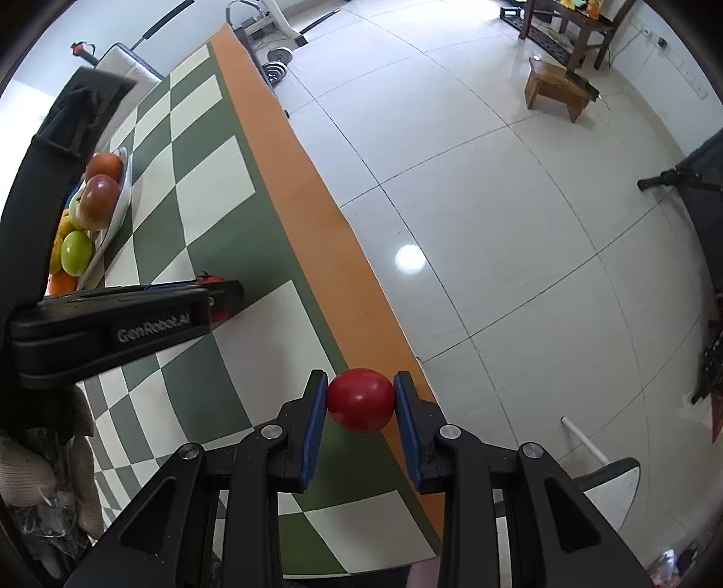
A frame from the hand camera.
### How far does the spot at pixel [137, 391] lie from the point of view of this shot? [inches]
Roughly 7.9 inches.

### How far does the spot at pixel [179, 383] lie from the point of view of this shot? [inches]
Roughly 7.3 inches.

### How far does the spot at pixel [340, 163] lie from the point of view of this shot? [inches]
Roughly 36.5 inches.

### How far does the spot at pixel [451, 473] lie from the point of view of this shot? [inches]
Roughly 2.5 inches.

